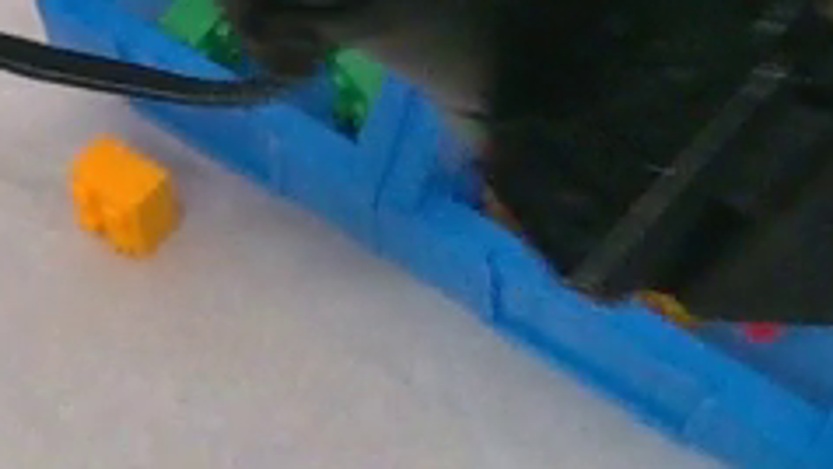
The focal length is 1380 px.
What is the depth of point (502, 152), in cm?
21.0
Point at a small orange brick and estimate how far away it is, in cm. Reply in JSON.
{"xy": [120, 194], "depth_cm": 47.0}
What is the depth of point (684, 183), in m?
0.19
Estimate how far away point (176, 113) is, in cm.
48.8
